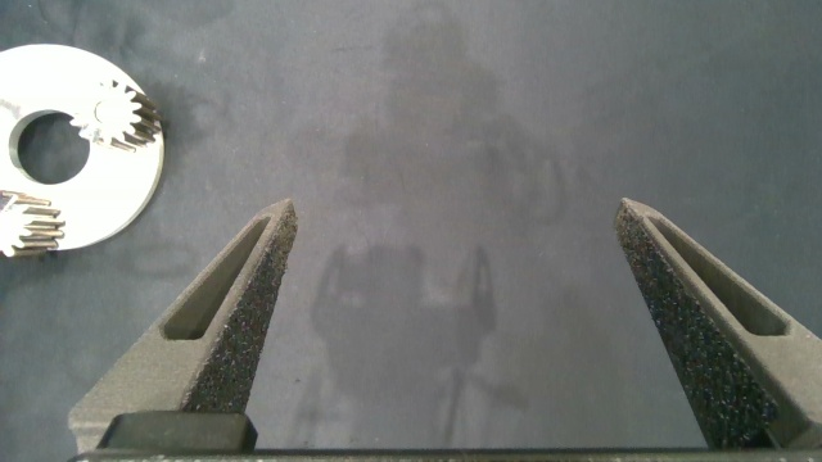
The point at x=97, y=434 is 23.2 centimeters above the table.
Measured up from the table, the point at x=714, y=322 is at 22.4 centimeters.
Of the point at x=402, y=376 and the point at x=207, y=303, the point at x=207, y=303 is higher.
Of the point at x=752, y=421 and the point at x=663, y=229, the point at x=663, y=229 is lower.
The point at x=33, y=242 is 2.1 centimeters above the table.
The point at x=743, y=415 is 22.9 centimeters above the table.
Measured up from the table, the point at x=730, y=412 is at 22.6 centimeters.
